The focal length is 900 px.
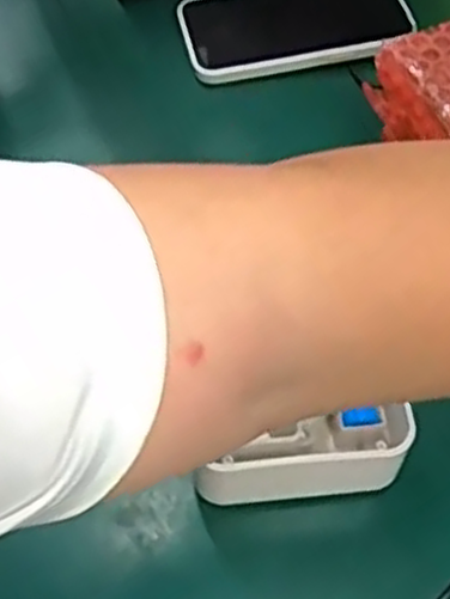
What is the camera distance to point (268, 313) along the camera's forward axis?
0.765 feet

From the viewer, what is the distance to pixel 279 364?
244 millimetres

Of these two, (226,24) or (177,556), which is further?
(226,24)

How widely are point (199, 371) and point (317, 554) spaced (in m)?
0.238

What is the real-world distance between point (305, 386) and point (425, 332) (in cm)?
3.8

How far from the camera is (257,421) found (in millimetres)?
263

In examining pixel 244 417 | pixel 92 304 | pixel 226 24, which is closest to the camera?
pixel 92 304

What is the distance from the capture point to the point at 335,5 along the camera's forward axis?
62.3cm

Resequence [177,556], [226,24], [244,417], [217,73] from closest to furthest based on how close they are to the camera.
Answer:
[244,417], [177,556], [217,73], [226,24]

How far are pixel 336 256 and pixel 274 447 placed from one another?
167 millimetres

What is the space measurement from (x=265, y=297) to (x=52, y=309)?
54 mm

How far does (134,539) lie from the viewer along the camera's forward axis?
1.354ft

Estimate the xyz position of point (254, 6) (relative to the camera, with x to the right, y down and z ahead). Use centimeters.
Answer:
(2.1, -20.6, 61.8)

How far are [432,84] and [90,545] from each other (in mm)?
275

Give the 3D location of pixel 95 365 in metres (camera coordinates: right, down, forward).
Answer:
(-0.030, 0.015, 0.213)

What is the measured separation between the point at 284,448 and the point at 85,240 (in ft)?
0.613

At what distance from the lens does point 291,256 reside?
0.759 ft

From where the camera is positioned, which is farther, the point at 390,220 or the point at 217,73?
the point at 217,73

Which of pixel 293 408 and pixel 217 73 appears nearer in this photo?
pixel 293 408

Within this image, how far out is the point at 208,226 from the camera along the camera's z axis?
0.760ft

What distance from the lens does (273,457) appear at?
381 millimetres

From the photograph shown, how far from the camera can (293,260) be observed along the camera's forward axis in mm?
231

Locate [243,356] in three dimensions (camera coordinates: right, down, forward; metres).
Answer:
(0.005, 0.015, 0.236)
